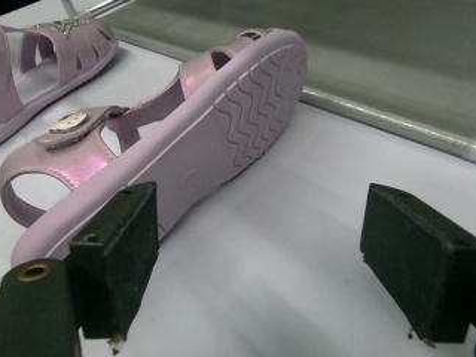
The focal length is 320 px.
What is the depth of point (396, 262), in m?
0.083
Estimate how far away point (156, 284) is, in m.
0.154
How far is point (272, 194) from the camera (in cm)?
17.7
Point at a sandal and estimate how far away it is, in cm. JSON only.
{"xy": [223, 107], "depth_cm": 14.3}
